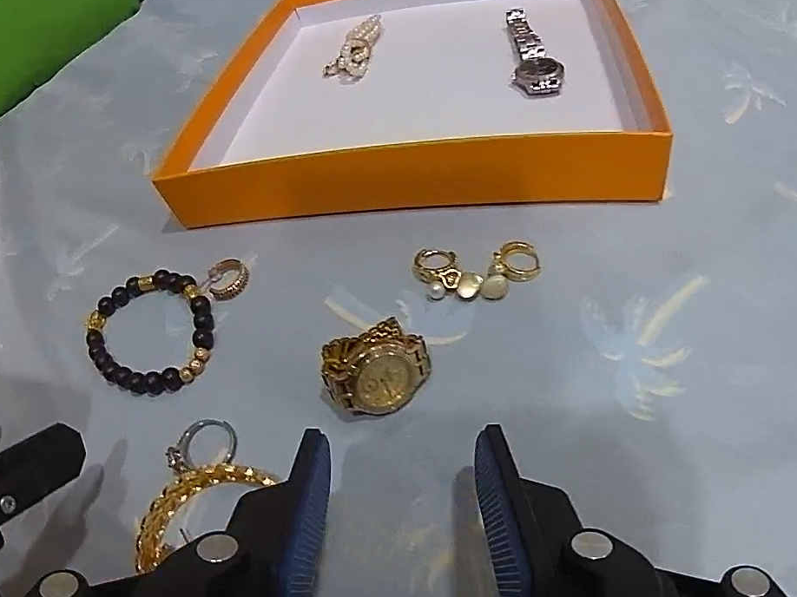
Input: If the gold watch near x=372, y=374 started tipping sideways toward the silver watch near x=540, y=72, which side of the gold watch near x=372, y=374, left or right as the camera sees it, would need a brace?
Output: Right.
Input: Would 'it's to the right of the gold watch near x=372, y=374' be a correct hint for locating the silver watch near x=540, y=72 in this photo?
Output: Yes.
